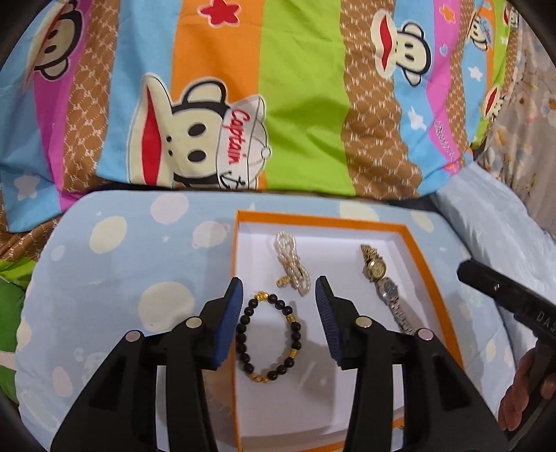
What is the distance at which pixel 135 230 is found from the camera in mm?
194

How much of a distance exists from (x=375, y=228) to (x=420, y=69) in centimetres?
44.4

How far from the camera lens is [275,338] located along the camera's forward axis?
15.2cm

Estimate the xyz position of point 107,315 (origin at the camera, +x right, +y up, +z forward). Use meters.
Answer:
(-0.147, -0.077, 0.129)

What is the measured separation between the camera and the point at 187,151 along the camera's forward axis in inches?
9.96

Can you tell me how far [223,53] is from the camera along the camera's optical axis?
0.225m

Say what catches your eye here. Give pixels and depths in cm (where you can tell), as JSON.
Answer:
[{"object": "blue dial", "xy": [393, 297], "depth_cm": 18.7}, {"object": "blue pillow", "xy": [115, 271], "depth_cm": 15.7}, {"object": "pearl bracelet", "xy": [291, 264]}, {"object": "gold watch", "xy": [373, 264], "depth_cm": 20.6}, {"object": "orange-rimmed white tray", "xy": [359, 313]}, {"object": "black-and-gold bead bracelet", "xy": [268, 335]}]

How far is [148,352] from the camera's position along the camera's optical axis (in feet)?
0.201

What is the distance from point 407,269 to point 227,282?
0.679 ft

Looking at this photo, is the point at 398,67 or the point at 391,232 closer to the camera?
the point at 391,232

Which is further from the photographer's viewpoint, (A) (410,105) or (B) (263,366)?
(A) (410,105)

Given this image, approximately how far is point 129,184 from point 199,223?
0.154 m

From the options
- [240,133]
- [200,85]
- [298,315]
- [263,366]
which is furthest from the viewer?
[240,133]

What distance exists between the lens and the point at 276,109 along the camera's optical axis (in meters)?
0.282

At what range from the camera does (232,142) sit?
0.954 feet

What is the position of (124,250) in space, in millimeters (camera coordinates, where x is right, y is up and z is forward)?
(-155, -24, 175)

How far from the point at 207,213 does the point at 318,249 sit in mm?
127

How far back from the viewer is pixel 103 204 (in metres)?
0.207
